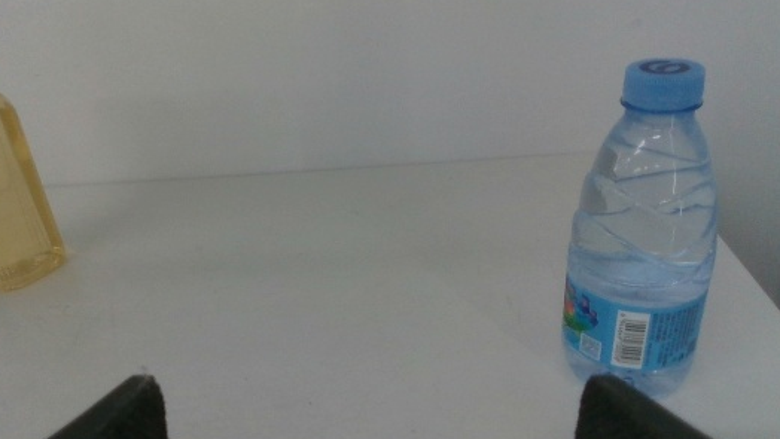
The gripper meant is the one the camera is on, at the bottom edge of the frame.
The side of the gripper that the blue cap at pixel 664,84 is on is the right.
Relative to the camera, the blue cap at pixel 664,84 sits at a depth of 27 centimeters.
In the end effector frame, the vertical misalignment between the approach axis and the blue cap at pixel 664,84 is 4 centimeters up.
